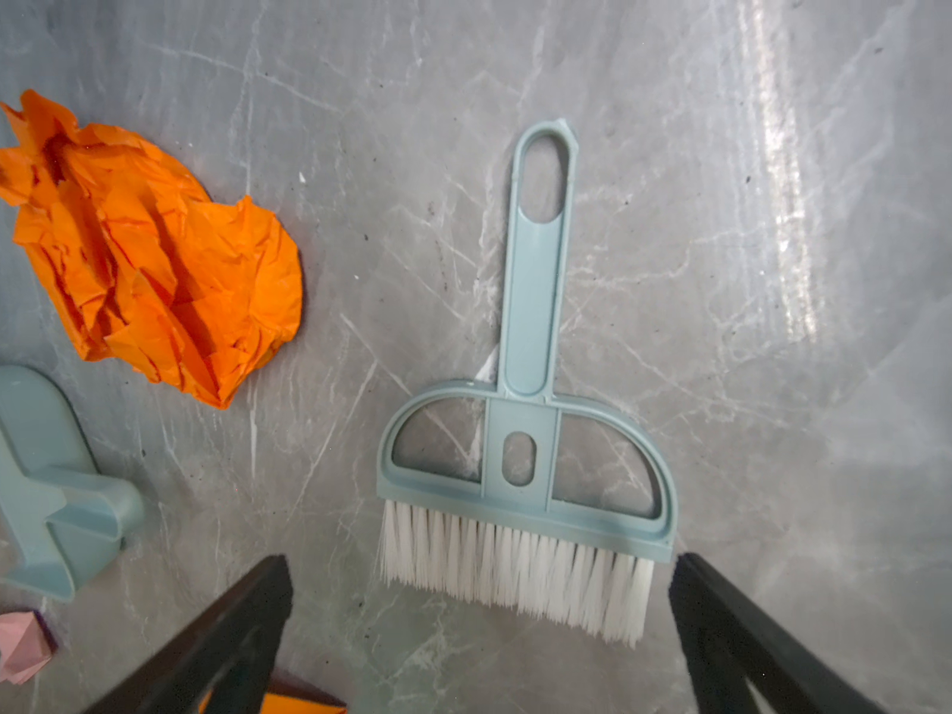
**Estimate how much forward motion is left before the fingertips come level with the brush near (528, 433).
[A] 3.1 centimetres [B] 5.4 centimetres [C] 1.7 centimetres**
B

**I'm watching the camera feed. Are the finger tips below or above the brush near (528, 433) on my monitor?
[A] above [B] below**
B

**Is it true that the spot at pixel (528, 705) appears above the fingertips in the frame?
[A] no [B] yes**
A

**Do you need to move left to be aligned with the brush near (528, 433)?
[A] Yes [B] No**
B

